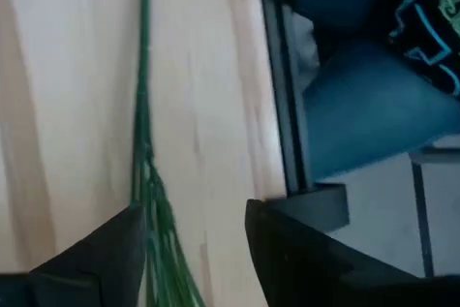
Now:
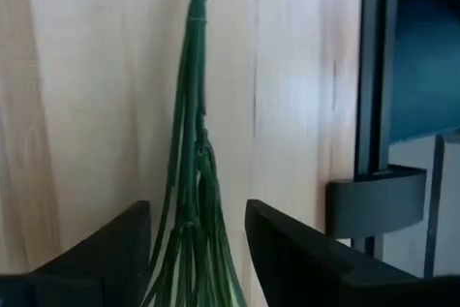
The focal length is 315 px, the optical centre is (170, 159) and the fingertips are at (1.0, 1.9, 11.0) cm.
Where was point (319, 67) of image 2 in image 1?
[243, 111]
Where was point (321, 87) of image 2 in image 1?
[247, 126]
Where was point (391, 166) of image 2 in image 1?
[318, 184]
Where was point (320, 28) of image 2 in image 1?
[240, 83]
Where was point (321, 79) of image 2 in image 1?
[247, 121]
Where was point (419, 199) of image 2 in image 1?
[343, 207]
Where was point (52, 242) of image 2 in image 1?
[50, 246]
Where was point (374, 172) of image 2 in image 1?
[302, 190]
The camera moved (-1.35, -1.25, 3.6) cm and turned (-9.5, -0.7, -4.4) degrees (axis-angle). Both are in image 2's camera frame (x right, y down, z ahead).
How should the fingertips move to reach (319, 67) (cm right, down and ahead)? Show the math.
In image 1: (243, 111)
Lens distortion: small
With the camera's turn undone = (243, 111) rotated by (9.5, 0.7, 4.4) degrees = (256, 62)
Disparity in x = 256 - 319 = -63 px
Pixels from centre = 256 - 170 = 86 px
Depth = (focal length · move right - pixels from centre · move ahead) / disparity = (315 · (-1.35) - 86 · 3.6) / (-63) = (-425.25 - 309.6) / (-63) = -734.85 / (-63) = 11.7 cm
Right of the camera = (x - centre x) · depth / focal length = (319 - 170) · 11.7 / 315 = 5.5 cm
Down from the camera = (y - centre y) · depth / focal length = (67 - 159) · 11.7 / 315 = -3.4 cm
Offset = (right, down, depth) - fingertips = (5.5, -3.4, 11.7) - (1.0, 1.9, 11.0) = (4.5, -5.3, 0.7) cm
Between the fingers? no
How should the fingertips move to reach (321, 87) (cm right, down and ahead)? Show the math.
In image 1: (247, 126)
Lens distortion: small
With the camera's turn undone = (247, 126) rotated by (9.5, 0.7, 4.4) degrees = (258, 78)
Disparity in x = 258 - 321 = -63 px
Pixels from centre = 258 - 170 = 88 px
Depth = (focal length · move right - pixels from centre · move ahead) / disparity = (315 · (-1.35) - 88 · 3.6) / (-63) = (-425.25 - 316.8) / (-63) = -742.05 / (-63) = 11.8 cm
Right of the camera = (x - centre x) · depth / focal length = (321 - 170) · 11.8 / 315 = 5.7 cm
Down from the camera = (y - centre y) · depth / focal length = (87 - 159) · 11.8 / 315 = -2.7 cm
Offset = (right, down, depth) - fingertips = (5.7, -2.7, 11.8) - (1.0, 1.9, 11.0) = (4.7, -4.6, 0.8) cm
Between the fingers? no
